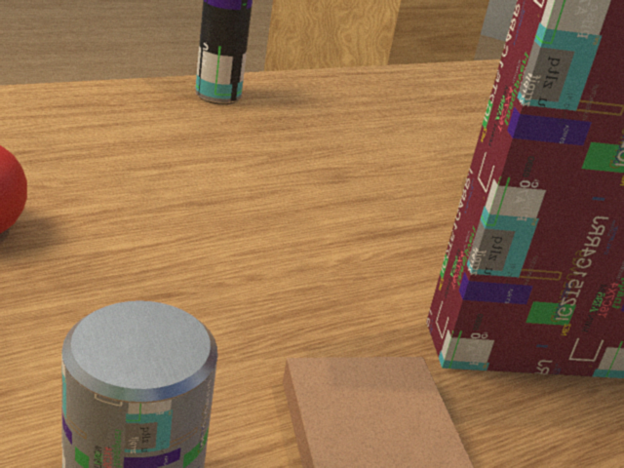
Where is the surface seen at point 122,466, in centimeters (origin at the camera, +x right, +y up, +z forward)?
(-9.0, -11.0, 39.0)

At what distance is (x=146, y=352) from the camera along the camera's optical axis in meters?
0.392

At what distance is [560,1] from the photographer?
45.5 centimetres

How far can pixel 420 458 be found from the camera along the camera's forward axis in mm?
482

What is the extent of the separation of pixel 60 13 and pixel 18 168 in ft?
9.272

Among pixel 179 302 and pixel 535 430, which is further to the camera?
pixel 179 302

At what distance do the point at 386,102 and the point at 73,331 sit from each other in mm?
685

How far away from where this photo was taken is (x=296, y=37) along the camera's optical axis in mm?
1967

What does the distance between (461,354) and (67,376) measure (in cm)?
30.0

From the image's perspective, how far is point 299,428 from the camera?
501 millimetres

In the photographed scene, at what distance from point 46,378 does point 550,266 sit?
33.7cm

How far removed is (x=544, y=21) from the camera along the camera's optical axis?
1.528ft

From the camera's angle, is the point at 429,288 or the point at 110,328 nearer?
the point at 110,328

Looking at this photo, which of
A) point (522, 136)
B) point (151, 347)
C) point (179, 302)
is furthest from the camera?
point (179, 302)

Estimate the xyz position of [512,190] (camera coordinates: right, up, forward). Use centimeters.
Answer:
(12.6, 2.7, 51.7)

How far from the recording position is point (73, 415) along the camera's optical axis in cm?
38.8

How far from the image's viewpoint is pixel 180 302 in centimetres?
61.0

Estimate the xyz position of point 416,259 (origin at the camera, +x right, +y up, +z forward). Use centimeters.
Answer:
(9.1, -2.2, 71.3)

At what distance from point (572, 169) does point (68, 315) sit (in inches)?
13.90

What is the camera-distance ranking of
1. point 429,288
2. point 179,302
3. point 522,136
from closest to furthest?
point 522,136 → point 179,302 → point 429,288

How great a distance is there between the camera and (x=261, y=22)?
3511 millimetres

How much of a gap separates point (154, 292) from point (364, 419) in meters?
0.201
